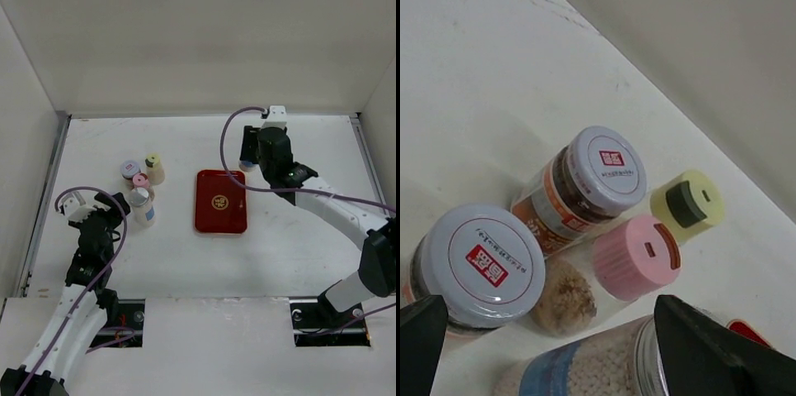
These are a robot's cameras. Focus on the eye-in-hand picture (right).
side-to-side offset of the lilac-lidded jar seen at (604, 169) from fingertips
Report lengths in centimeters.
3.2 right
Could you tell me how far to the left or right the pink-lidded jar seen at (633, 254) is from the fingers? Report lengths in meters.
0.046 right
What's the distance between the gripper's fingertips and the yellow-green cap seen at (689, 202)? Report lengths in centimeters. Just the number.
18.7
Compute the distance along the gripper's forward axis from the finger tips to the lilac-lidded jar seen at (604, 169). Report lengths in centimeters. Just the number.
13.9
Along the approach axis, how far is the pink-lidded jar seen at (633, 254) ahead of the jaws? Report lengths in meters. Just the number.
0.075
